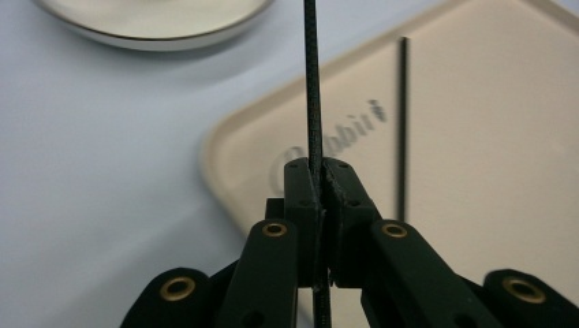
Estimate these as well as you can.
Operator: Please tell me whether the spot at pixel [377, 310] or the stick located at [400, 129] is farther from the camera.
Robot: stick located at [400, 129]
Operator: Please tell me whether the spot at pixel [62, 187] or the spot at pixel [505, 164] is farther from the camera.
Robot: spot at pixel [505, 164]
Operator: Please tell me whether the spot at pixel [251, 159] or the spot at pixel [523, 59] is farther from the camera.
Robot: spot at pixel [523, 59]
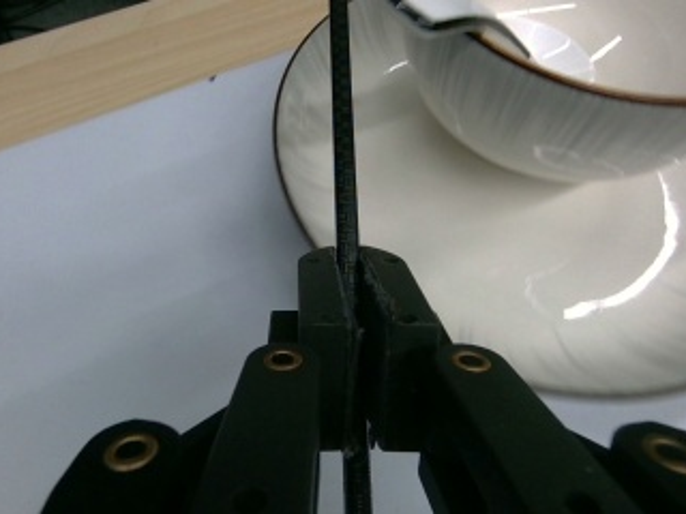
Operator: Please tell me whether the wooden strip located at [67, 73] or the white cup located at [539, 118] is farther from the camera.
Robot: wooden strip
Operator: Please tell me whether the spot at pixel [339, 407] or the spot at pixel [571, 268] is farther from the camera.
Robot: spot at pixel [571, 268]
